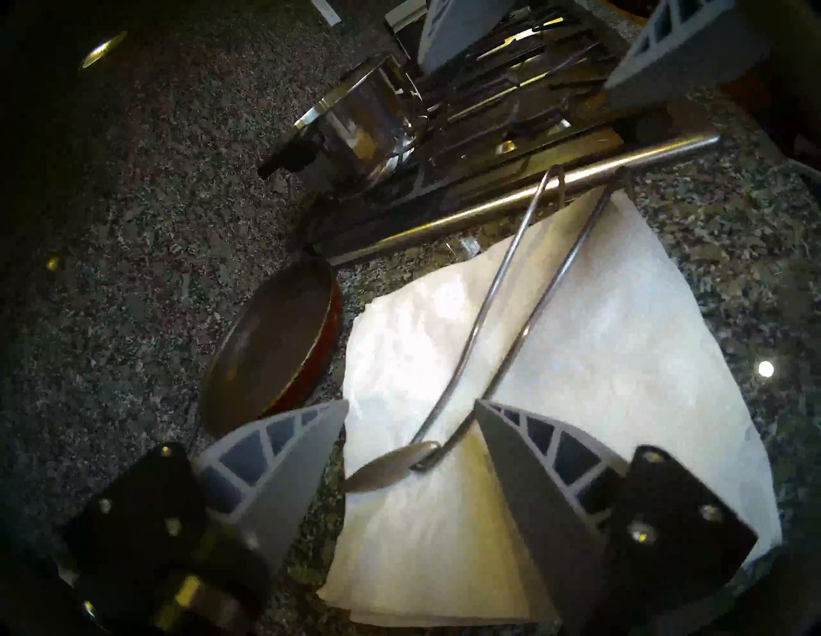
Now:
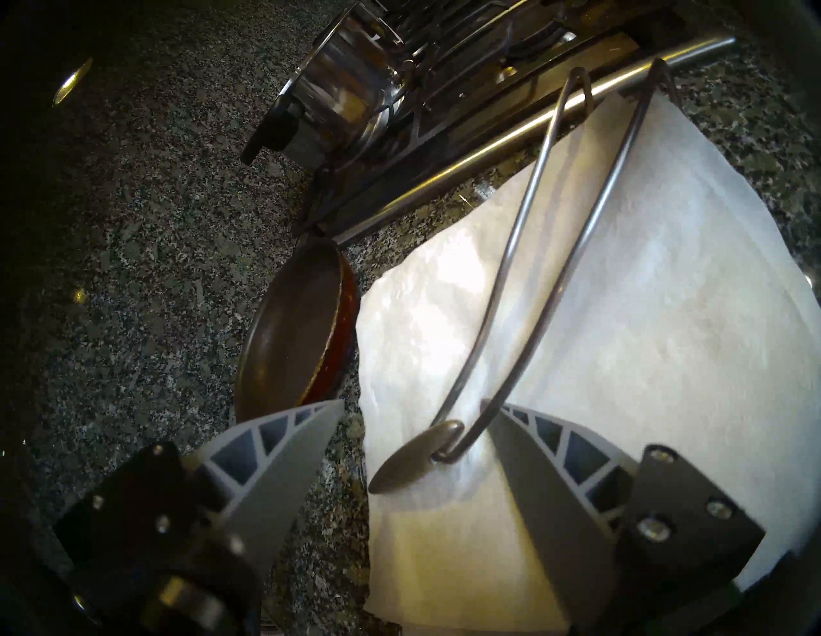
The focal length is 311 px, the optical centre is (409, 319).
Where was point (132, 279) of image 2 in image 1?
[124, 258]
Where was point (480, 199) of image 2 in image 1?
[465, 251]
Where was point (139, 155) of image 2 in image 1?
[156, 142]
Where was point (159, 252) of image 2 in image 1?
[156, 239]
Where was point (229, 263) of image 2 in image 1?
[219, 263]
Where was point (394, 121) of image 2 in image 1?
[401, 169]
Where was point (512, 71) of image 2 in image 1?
[511, 146]
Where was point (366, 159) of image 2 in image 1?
[368, 196]
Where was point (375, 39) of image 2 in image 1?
[398, 93]
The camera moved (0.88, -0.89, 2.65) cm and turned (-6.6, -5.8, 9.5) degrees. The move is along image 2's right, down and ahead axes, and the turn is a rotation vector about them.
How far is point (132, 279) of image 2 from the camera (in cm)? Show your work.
Match in image 1: (124, 258)
Lens distortion: too large to triangulate
Estimated depth ≈ 32.5 cm
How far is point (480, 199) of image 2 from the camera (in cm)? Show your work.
Match in image 1: (465, 251)
Lens distortion: small
With the camera's turn undone = (465, 251) rotated by (6.6, 5.8, -9.5) degrees = (485, 199)
Disparity in x = 485 - 480 = 5 px, too small to triangulate
Estimated depth ≈ 23.1 cm
